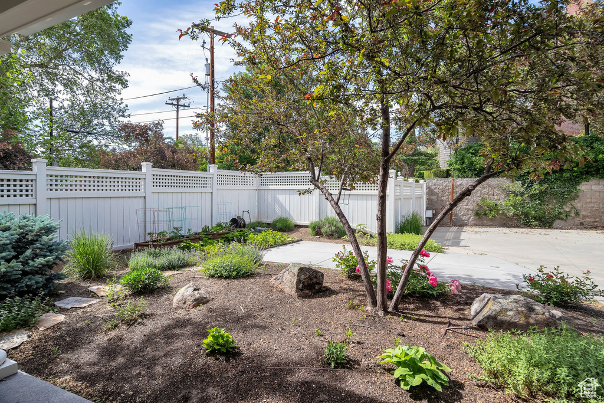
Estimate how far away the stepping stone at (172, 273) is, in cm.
494.9
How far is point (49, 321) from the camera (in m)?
3.166
